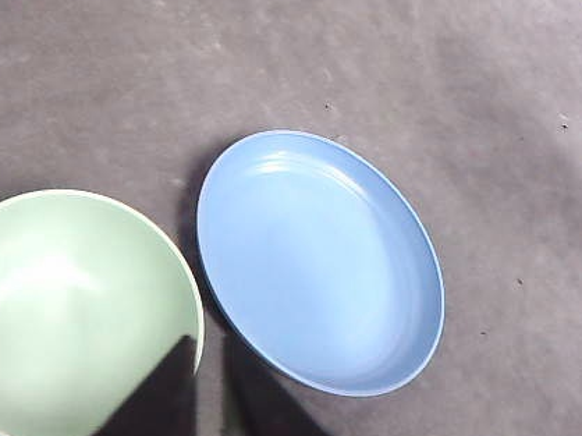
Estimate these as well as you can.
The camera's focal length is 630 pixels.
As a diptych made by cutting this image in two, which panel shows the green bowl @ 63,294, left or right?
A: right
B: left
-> B
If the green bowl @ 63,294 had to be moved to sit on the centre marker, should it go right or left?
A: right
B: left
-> A
